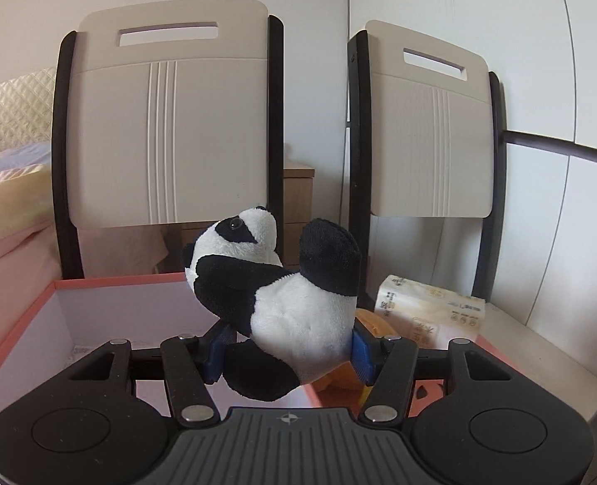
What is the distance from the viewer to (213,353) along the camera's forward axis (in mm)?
100

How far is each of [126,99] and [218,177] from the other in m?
0.170

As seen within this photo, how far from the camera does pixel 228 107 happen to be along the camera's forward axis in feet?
1.225

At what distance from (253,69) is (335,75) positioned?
96.9cm

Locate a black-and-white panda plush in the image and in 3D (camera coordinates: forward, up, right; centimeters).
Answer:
[293, 303], at (12.3, -2.4, -0.2)

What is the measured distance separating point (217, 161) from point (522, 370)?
1.744 ft

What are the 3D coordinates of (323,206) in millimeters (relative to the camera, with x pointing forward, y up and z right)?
(1362, 159, 110)

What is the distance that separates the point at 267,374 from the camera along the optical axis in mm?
119

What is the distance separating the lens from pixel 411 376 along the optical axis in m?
0.075

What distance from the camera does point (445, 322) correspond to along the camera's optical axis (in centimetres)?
30.9

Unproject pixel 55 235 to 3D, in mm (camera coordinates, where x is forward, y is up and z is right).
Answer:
(367, 14, -367)

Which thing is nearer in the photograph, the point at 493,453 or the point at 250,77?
the point at 493,453

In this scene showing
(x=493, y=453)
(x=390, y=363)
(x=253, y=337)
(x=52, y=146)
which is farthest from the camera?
(x=52, y=146)

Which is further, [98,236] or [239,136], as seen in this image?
[98,236]

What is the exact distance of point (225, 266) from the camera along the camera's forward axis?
133 millimetres

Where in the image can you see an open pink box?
(23, 336)

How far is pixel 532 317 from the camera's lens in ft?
1.474

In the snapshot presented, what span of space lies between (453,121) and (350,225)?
26.3 centimetres

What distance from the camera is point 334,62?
3.814 ft
